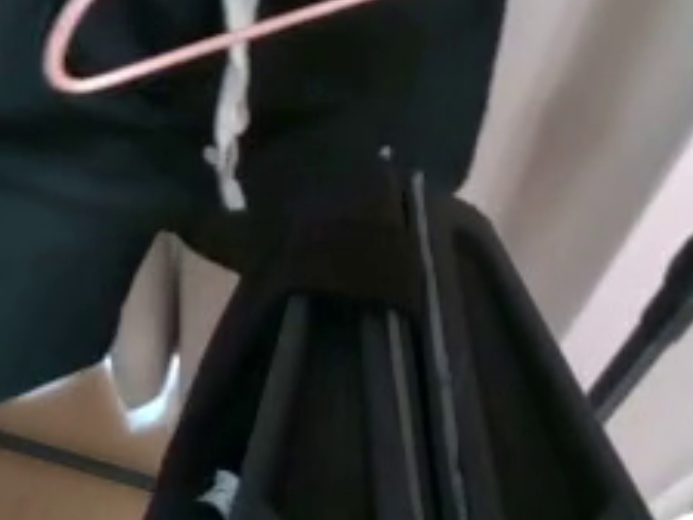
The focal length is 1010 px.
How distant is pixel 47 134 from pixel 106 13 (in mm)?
68

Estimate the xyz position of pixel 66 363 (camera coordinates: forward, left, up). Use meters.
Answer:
(0.695, 0.193, -0.072)

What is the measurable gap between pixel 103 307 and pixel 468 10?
318 millimetres

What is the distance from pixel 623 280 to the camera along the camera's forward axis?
2.936ft

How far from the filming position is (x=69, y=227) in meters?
0.540

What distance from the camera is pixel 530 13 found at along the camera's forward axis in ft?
2.514

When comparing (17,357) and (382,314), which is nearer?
(382,314)

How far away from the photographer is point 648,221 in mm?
824

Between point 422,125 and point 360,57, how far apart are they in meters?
0.174

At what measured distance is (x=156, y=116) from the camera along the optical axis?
523mm

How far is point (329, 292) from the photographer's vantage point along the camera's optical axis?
0.360 feet

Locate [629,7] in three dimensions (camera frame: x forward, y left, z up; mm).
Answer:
(751, -210, 186)

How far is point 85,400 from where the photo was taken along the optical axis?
4.465 ft

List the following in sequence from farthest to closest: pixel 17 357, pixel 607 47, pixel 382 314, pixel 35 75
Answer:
1. pixel 607 47
2. pixel 17 357
3. pixel 35 75
4. pixel 382 314

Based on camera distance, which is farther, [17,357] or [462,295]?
[17,357]

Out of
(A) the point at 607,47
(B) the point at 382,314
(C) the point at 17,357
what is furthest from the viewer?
(A) the point at 607,47

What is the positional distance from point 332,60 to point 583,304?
1.501 ft

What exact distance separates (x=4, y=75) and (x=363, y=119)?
28.7cm

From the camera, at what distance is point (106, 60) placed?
483 millimetres

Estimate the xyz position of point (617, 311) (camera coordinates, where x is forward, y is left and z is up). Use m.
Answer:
(0.936, -0.249, -0.047)

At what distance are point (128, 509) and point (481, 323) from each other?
125.3 cm

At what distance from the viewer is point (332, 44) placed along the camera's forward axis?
0.560 meters
